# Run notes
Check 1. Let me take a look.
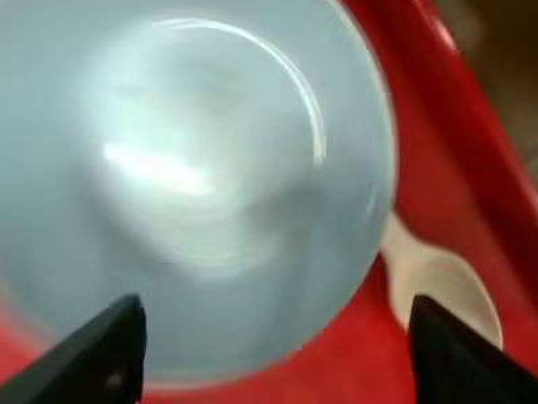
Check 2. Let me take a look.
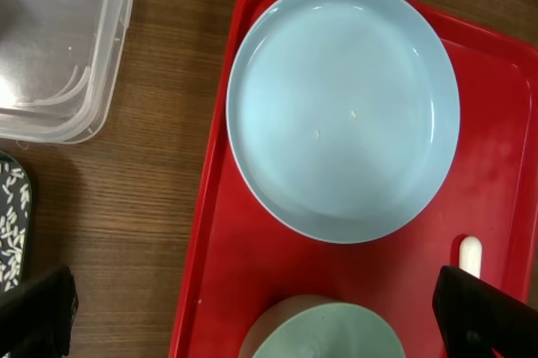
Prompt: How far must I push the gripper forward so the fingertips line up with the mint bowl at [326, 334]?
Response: Approximately 0.116m.

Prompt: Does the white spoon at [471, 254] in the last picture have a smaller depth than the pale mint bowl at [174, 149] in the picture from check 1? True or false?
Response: False.

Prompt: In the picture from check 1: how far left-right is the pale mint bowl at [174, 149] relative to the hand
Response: 0.037m to the left.

